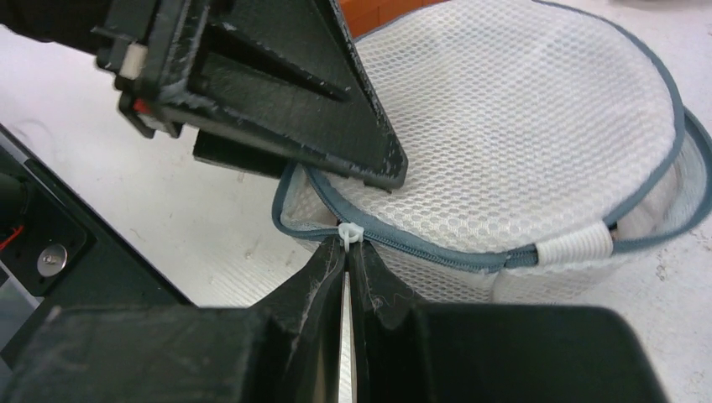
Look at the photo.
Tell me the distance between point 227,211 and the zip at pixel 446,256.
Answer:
Around 0.233 meters
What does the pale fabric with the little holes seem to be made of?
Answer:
Synthetic mesh
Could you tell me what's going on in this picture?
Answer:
Black robotic gripper parts are around a white mesh bag with grey-blue edging, which is lying on a pale surface.
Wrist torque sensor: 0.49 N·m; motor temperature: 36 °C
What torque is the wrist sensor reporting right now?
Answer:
0.49 N·m
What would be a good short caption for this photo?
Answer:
Robot gripper at a mesh bag's zip
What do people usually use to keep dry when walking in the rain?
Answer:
An umbrella or raincoat
